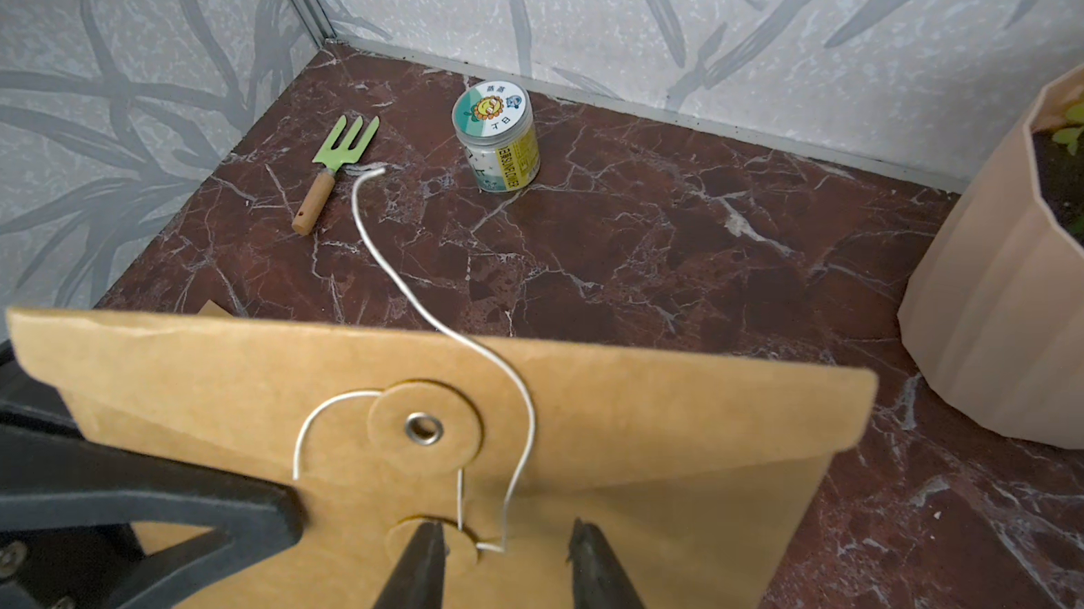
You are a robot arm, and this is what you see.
1. From the camera's view, to reach the brown kraft-paper file bag at x=686, y=448, which way must the small labelled jar at x=493, y=109 travel horizontally? Answer in JSON.
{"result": "right"}
2. Is the small labelled jar at x=493, y=109 located up or down from the brown kraft-paper file bag at x=686, y=448, as seen in the picture? Answer in JSON.
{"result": "up"}
3. quick depth q: does the brown kraft-paper file bag at x=686, y=448 need to go farther from the cam or closer to the cam to get to the small labelled jar at x=493, y=109? Answer in JSON.
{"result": "farther"}
4. Would the gripper, opening to 1.8 in, be too small for the small labelled jar at x=493, y=109? Answer in JSON.
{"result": true}
